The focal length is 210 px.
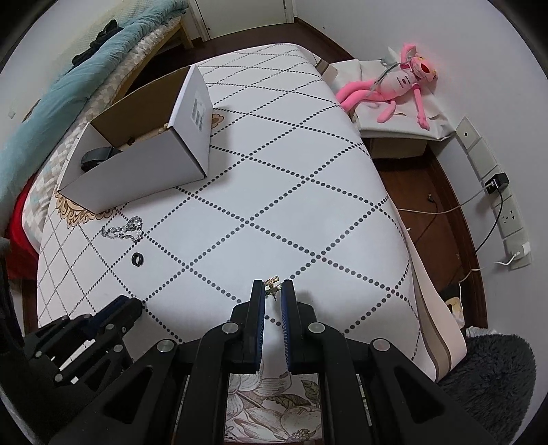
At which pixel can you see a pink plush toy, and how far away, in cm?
[397,86], 46.2 cm

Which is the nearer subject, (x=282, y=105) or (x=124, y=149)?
(x=282, y=105)

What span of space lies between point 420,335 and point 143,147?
27.0 centimetres

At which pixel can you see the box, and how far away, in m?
[143, 160], 0.147 m

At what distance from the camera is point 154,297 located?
0.16 metres

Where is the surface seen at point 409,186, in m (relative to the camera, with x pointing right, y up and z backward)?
(0.477, 0.162, -0.611)

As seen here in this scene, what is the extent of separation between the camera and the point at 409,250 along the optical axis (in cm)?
18.0

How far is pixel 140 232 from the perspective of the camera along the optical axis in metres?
0.18

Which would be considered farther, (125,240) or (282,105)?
(282,105)

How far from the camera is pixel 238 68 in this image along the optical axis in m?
0.26

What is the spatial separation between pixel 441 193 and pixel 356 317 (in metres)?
0.72

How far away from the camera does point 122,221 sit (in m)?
0.19

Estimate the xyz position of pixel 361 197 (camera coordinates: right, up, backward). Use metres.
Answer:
(0.073, 0.029, -0.161)

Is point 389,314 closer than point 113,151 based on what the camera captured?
Yes

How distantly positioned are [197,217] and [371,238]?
0.483ft

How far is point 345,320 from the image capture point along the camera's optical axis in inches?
5.30

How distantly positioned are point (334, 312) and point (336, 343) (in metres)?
0.07

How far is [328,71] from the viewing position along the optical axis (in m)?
0.35

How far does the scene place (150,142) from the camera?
0.13 meters
